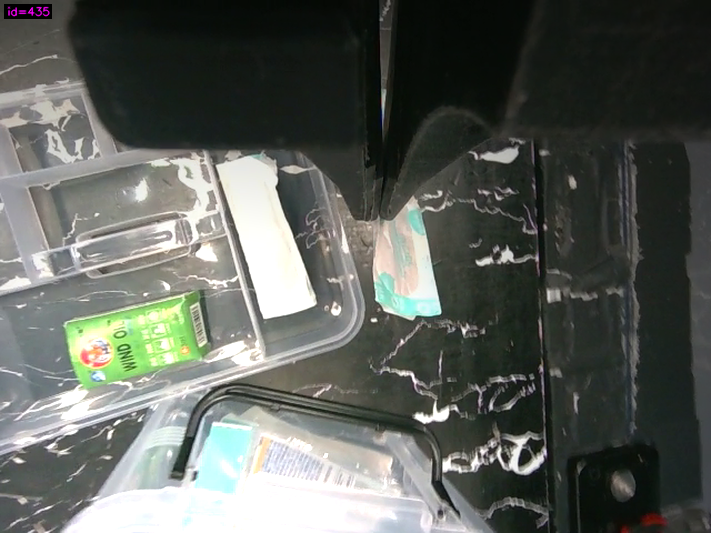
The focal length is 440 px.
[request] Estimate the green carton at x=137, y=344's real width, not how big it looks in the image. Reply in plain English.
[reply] Side to side, the width of the green carton at x=137, y=344 is about 3 cm.
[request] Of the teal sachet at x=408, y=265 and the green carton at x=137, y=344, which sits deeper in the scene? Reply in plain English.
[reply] Checking the teal sachet at x=408, y=265 against the green carton at x=137, y=344, the farther from the camera turns out to be the green carton.
